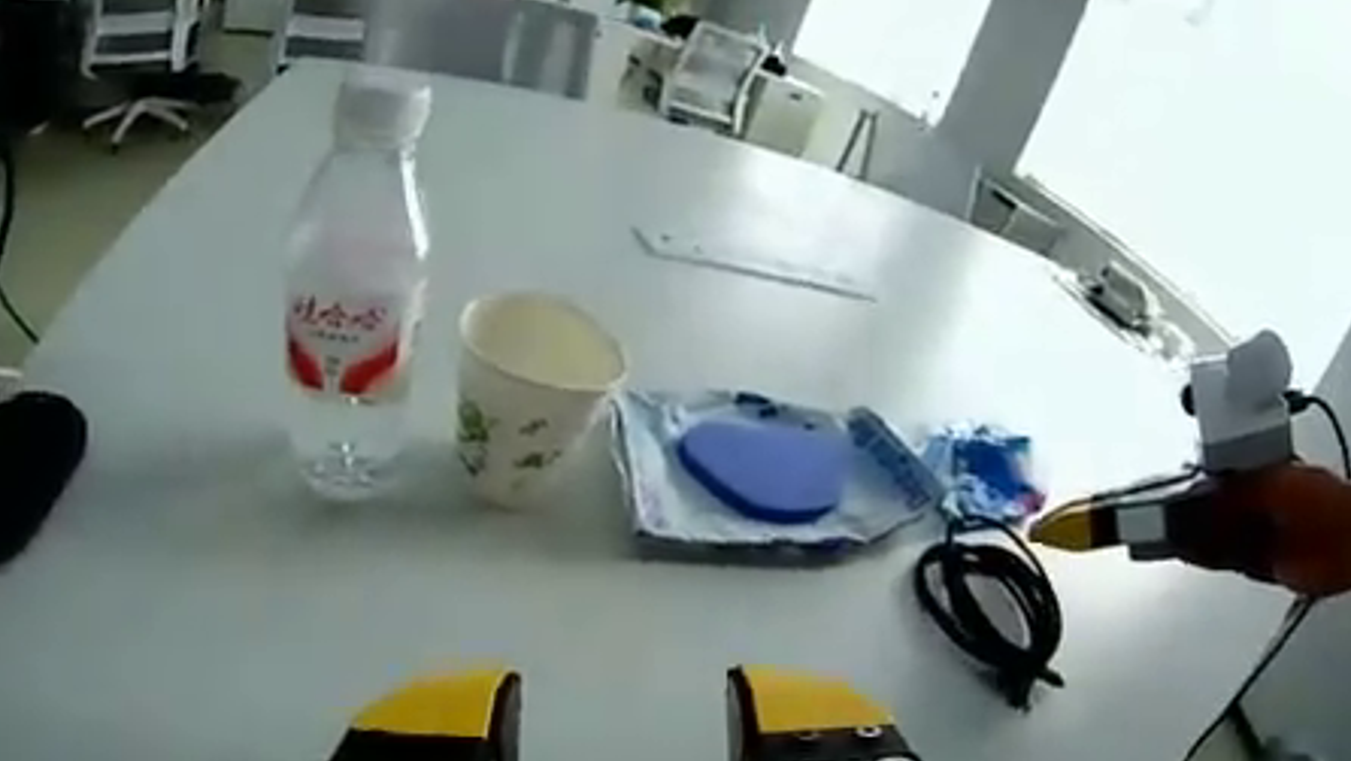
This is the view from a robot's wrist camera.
[request] How far from the blue printed packet at pixel (955,465) is the white round table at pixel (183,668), in centimetres? Leave out the unit.
[reply] 46.9
[request] What distance is the long white strip from the camera at, in centimetres? Leave out the unit.
[reply] 65.0
[request] If I'm looking through this camera, how far away is the white round table, in centimetres? Leave out the unit.
[reply] 17.5
[request] Hey, how wide's the paper cup, in centimetres? Leave out the unit.
[reply] 6.3
[request] Camera-wise, the paper cup or the blue printed packet, which is closer?
[reply] paper cup
